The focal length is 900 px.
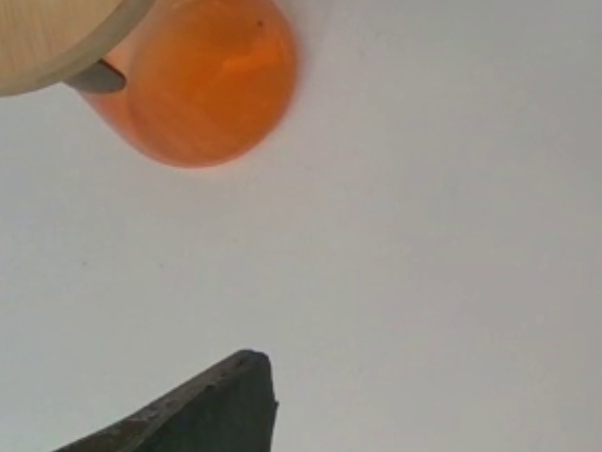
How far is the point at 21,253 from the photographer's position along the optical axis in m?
0.451

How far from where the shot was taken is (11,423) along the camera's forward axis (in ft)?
1.429

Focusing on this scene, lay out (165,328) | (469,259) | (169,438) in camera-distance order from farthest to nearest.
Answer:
(165,328) > (469,259) > (169,438)

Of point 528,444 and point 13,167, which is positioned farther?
point 13,167

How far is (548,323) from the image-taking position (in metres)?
0.357

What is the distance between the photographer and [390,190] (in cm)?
39.3

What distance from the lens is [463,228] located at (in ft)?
1.240

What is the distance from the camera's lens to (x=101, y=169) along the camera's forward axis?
1.462ft

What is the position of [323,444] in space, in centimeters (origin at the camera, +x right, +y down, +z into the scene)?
(1.0, 9.2, 38.1)

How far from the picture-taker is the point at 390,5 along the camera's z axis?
1.350 ft

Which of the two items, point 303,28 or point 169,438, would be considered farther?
point 303,28

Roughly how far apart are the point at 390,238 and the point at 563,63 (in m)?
0.106

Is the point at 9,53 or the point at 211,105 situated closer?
the point at 9,53

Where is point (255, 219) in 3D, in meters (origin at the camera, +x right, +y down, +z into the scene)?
(-0.018, -0.002, 0.413)

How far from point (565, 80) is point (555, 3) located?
36 mm

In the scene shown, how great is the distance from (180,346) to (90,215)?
0.251 ft

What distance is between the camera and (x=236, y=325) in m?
0.406

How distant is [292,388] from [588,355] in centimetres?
12.6

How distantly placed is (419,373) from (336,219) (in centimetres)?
7.7

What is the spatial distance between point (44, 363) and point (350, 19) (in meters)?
0.206

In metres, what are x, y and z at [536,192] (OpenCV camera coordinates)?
(0.099, -0.014, 0.370)

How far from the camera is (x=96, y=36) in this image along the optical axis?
28.9 centimetres

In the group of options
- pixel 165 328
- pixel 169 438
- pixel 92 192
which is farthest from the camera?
pixel 92 192
